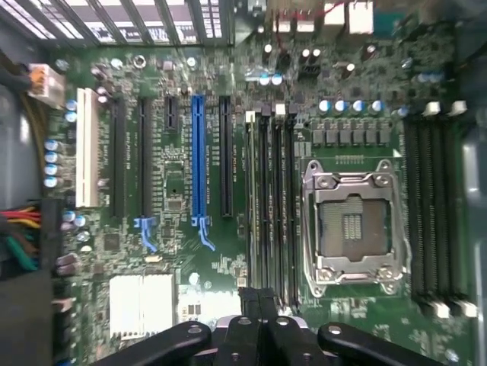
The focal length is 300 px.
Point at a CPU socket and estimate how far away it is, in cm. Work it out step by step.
Position in the image: (355, 243)
Endpoints: (353, 172), (357, 282)
Size in pixels = √((357 − 353)² + (282 − 172)²) = 110 px
Physical size ≈ 8.3 cm
Depth = focal length × physical size / size in pixels = 300 × 8.3 / 110 = 22.6 cm
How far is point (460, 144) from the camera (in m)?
0.23
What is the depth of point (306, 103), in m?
0.23
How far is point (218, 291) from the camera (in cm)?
22.4
